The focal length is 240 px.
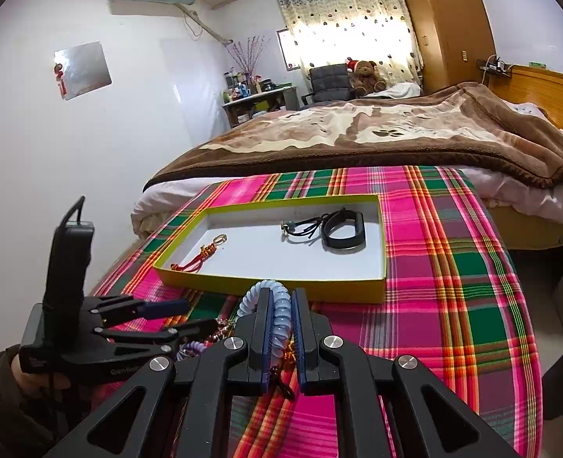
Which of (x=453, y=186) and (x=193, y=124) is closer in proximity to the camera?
(x=453, y=186)

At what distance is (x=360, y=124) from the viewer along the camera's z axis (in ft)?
3.340

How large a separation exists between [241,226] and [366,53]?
2.615m

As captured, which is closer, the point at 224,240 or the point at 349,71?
the point at 224,240

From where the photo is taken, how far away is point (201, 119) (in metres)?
2.071

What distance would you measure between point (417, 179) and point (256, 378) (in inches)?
15.88

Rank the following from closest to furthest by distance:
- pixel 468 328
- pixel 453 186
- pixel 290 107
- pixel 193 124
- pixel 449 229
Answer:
1. pixel 468 328
2. pixel 449 229
3. pixel 453 186
4. pixel 193 124
5. pixel 290 107

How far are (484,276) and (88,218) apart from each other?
1.659m

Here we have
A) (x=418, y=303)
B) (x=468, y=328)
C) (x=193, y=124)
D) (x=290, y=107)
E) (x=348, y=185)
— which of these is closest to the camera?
(x=468, y=328)

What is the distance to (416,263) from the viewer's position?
8.83 inches

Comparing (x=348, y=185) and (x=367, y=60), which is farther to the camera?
(x=367, y=60)

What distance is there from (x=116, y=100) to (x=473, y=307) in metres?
1.917

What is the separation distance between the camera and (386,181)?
0.381 m

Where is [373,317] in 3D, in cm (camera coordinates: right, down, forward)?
(8.1, 7.7, 19.2)

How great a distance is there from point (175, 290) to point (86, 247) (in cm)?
18.8

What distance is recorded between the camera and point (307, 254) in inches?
11.05

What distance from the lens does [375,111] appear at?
128.5cm

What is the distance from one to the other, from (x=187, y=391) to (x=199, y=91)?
8.263ft

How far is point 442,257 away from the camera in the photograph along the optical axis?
0.217 metres

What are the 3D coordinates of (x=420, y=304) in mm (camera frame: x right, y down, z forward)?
(126, 67, 185)

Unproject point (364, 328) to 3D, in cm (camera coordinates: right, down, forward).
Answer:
(7.2, 8.4, 18.5)

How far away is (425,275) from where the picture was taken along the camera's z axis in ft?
0.683

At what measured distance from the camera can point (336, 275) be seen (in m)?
0.243
